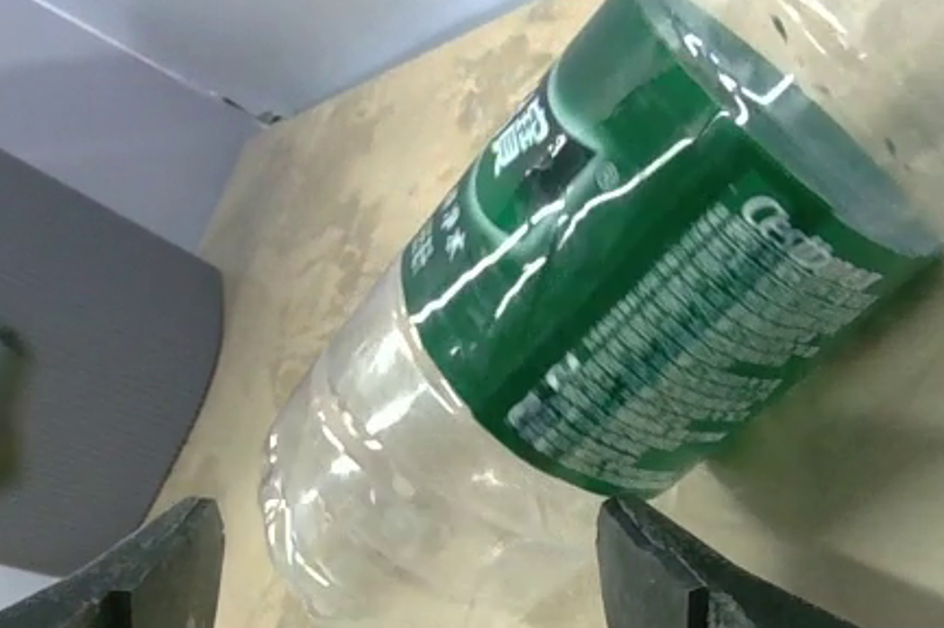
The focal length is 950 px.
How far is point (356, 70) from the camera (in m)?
0.587
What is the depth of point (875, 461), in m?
0.139
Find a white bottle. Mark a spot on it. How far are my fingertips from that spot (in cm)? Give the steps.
Where the fingertips would meet: pixel (409, 512), depth ≈ 15.0 cm
White bottle: pixel (866, 38), depth ≈ 11.0 cm
Forward = object depth - fingertip depth = 11.0 - 15.0 = -4.0 cm
Right of the fingertips ≈ 5.4 cm
Down from the fingertips ≈ -6.0 cm
Straight-line distance = √(forward² + right² + down²) = √((-4.0)² + 5.4² + (-6.0)²) = 9.0 cm
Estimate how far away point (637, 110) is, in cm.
11.9
